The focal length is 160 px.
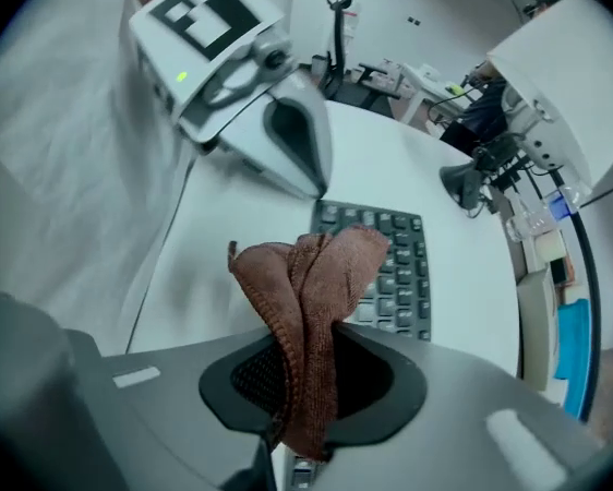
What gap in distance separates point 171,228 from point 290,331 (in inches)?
6.44

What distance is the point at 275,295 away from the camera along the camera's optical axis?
9.9 centimetres

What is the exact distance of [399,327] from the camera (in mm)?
121

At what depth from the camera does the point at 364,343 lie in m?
0.073

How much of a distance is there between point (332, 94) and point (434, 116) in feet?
8.281

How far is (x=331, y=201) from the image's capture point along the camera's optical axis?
0.160 m

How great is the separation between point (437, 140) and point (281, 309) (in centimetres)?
46.9

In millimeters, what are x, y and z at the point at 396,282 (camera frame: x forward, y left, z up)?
(135, -81, -33)

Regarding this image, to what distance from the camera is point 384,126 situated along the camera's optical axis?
0.258m

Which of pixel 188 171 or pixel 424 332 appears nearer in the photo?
pixel 424 332

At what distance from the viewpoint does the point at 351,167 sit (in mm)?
204

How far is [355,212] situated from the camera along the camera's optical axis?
15.5 cm

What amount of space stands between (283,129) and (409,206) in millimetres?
180

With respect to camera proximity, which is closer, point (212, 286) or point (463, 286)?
point (212, 286)

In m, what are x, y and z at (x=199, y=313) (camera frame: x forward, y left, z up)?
(0.128, 0.097, -0.061)

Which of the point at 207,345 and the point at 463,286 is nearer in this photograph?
the point at 207,345

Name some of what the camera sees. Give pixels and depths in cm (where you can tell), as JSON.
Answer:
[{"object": "worktop", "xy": [226, 230], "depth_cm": 15.6}, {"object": "bunched cloth", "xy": [312, 285], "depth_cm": 10.8}, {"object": "keyboard", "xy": [401, 267], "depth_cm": 13.9}, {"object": "lamp", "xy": [574, 67]}]

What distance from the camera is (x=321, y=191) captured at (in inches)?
5.85
